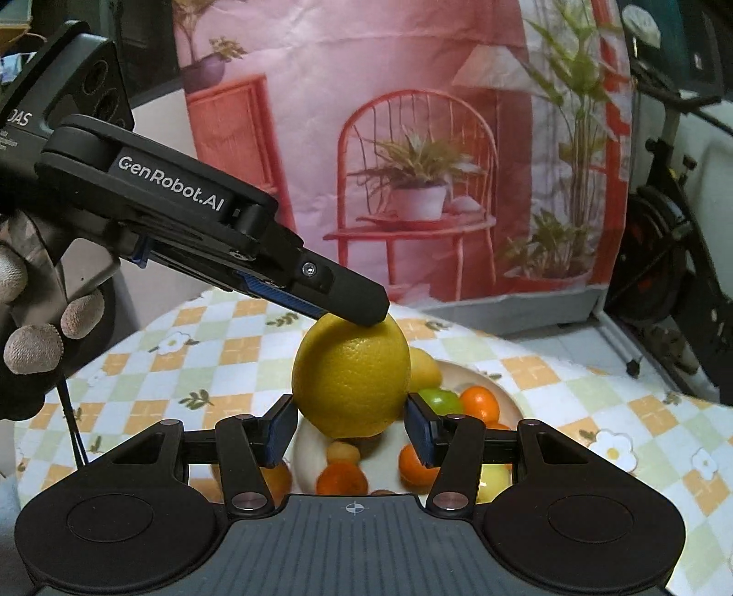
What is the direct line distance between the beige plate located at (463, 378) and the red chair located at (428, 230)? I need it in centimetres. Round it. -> 62 centimetres
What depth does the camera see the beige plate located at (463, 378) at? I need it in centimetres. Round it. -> 31 centimetres
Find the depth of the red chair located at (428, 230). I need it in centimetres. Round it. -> 84 centimetres
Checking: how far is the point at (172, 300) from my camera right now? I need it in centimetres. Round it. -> 124 centimetres
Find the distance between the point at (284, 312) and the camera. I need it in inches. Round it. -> 19 inches
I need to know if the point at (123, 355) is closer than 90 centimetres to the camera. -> Yes
